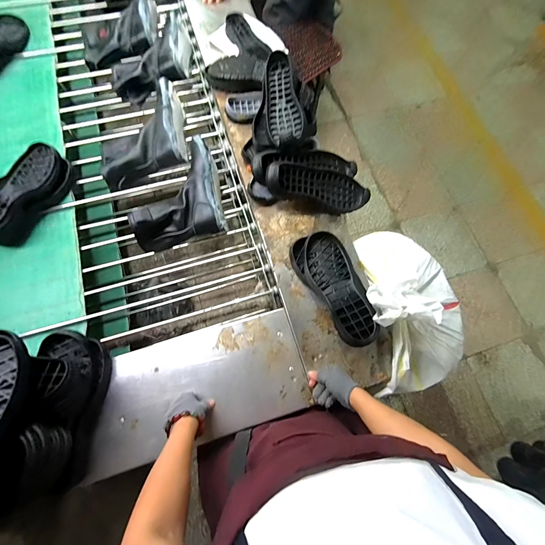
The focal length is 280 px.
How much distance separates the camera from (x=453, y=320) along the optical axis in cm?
73.7

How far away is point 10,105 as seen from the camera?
95.2cm

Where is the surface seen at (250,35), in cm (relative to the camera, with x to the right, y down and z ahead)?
(-8.2, -88.2, 105.0)

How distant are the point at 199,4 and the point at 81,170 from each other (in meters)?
0.837

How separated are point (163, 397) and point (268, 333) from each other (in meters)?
0.285

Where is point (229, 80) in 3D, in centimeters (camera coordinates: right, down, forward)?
(-14.3, -63.5, 93.5)

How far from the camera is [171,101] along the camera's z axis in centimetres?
86.8

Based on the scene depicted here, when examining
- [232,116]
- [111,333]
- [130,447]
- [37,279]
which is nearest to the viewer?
[130,447]

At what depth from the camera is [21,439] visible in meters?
0.467

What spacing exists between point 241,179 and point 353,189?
1.138 ft

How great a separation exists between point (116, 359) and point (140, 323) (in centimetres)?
64.6

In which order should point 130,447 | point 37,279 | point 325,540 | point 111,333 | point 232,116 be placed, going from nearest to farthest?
point 325,540
point 130,447
point 37,279
point 232,116
point 111,333

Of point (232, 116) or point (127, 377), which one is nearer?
point (127, 377)

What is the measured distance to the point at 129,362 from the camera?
687mm

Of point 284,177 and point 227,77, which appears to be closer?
point 284,177

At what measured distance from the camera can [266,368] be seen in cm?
68.4

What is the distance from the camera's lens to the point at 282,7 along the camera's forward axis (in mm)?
1511

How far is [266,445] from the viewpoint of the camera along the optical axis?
48.9 centimetres

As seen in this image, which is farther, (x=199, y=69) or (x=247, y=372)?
(x=199, y=69)

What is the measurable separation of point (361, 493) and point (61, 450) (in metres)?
0.574

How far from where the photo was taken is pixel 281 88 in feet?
2.640

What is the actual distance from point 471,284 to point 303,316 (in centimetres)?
140.8

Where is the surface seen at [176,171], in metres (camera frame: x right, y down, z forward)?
(-0.433, -0.453, 1.270)
